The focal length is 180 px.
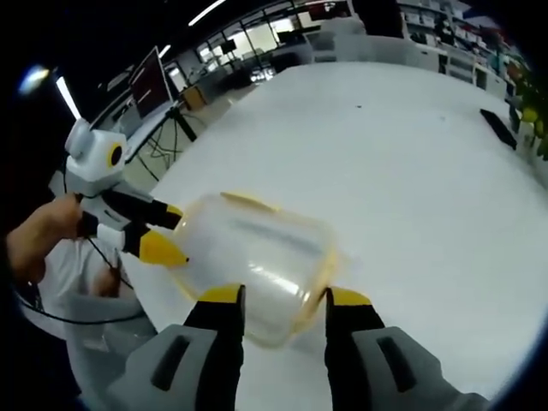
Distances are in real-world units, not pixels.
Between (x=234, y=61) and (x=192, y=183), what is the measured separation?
498.6 centimetres

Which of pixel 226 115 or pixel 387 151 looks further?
pixel 226 115

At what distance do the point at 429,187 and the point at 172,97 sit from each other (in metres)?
0.693

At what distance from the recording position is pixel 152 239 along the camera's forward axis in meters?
0.137

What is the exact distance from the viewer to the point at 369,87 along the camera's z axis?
0.405 metres

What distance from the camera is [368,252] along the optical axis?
0.178m

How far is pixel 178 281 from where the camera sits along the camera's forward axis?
0.763ft

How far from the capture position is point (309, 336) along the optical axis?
14.8 centimetres

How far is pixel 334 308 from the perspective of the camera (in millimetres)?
78

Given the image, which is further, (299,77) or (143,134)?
(299,77)

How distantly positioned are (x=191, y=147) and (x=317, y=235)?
0.515 meters

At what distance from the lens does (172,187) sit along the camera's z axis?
0.405 meters

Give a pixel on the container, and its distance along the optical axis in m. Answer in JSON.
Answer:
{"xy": [257, 265], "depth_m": 0.177}

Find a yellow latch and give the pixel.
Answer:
(244, 201)

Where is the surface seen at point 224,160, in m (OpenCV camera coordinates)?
(-0.125, -0.106, 0.381)

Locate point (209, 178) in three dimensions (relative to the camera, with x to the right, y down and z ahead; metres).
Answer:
(-0.151, -0.062, 0.360)

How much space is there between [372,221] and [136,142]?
26.18 inches

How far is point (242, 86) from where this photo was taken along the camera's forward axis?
3.709 meters

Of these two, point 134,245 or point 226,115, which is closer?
point 134,245
